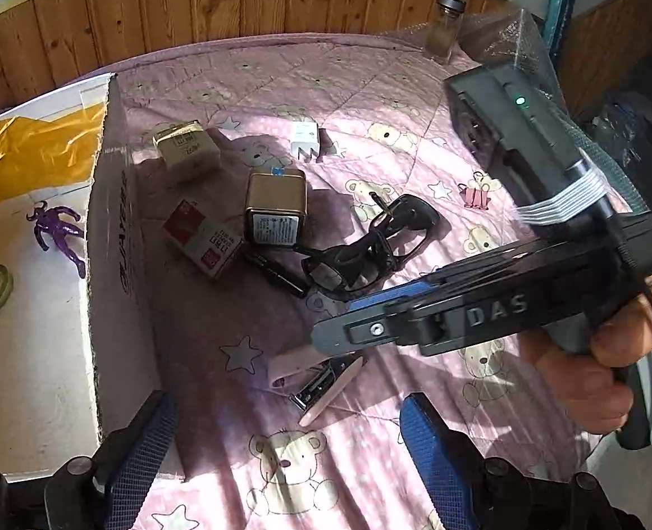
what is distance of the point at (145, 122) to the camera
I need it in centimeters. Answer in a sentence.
The point at (145, 122) is at a depth of 37.5 centimeters.
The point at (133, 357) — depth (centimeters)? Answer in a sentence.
In this image, the depth of the point at (133, 357) is roughly 14.9 centimeters.
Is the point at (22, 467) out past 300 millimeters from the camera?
No
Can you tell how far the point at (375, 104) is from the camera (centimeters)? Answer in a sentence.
The distance between the lens and the point at (375, 104) is 47.3 centimeters.
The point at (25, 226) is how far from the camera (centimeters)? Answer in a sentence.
From the viewpoint of this photo, the point at (25, 226) is 25.7 centimeters away.
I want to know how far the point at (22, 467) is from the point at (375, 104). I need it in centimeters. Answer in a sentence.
The straight-line distance between the point at (22, 467) and the point at (375, 104) is 58.2 centimeters.
